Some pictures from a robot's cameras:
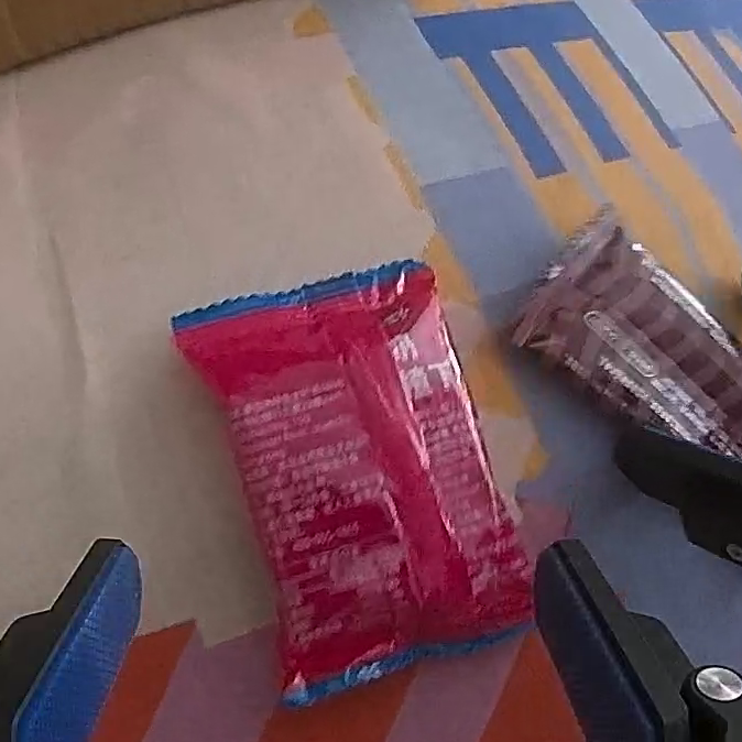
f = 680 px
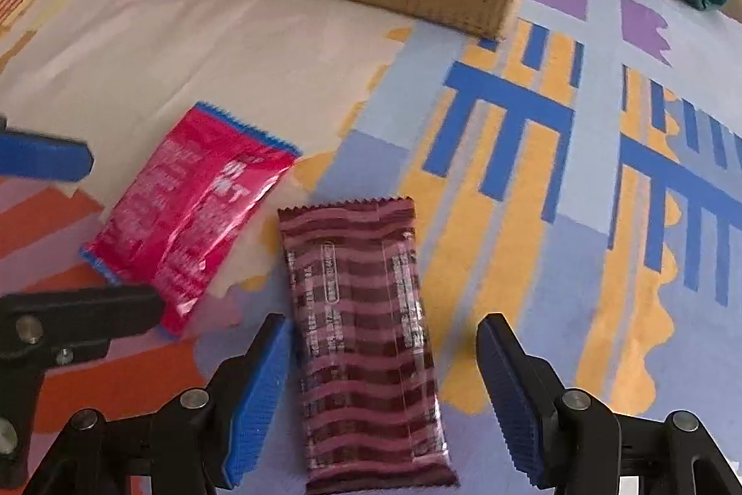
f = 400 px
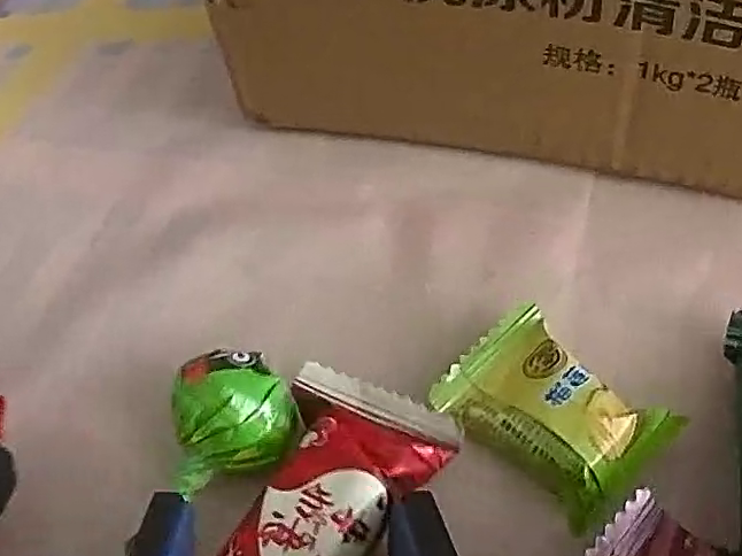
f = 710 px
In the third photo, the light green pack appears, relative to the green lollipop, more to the right.
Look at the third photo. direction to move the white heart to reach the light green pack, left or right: right
